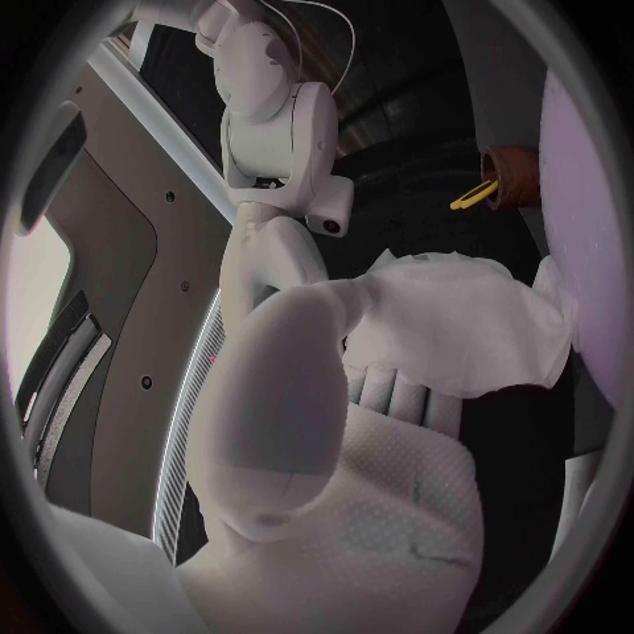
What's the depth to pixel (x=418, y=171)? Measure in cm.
Depth: 77.9 centimeters.
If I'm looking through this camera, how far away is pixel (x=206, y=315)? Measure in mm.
It's roughly 1189 millimeters from the lens.
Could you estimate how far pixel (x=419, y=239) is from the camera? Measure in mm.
Roughly 674 millimeters from the viewpoint.
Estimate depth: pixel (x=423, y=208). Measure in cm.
The camera is 70.4 centimeters from pixel (x=423, y=208).
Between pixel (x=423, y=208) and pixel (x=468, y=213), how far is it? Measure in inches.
Estimated: 8.5 inches.
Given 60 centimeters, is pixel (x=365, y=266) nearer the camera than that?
No
